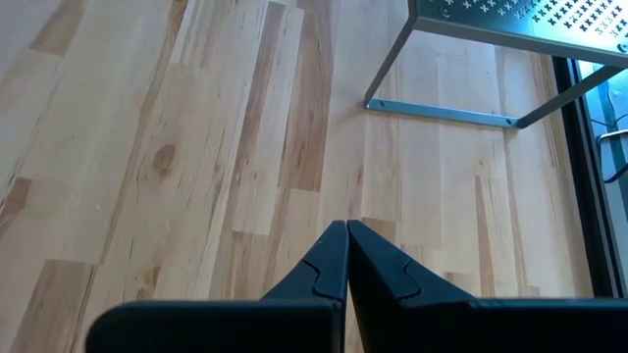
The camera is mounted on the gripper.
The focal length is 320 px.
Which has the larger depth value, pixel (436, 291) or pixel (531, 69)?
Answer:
pixel (531, 69)
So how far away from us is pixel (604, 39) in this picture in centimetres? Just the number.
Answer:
27.6
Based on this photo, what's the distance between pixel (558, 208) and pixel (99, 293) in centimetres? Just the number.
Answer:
48.7
